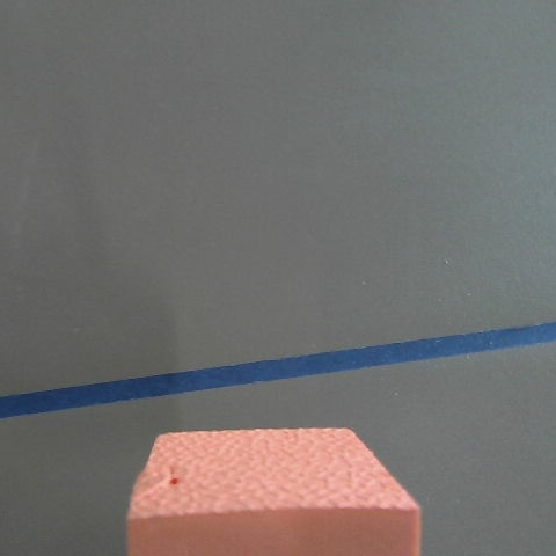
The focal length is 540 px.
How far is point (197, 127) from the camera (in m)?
0.288
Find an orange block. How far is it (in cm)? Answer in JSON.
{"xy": [261, 491], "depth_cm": 10.8}
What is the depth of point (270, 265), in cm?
28.6
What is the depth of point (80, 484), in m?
0.270
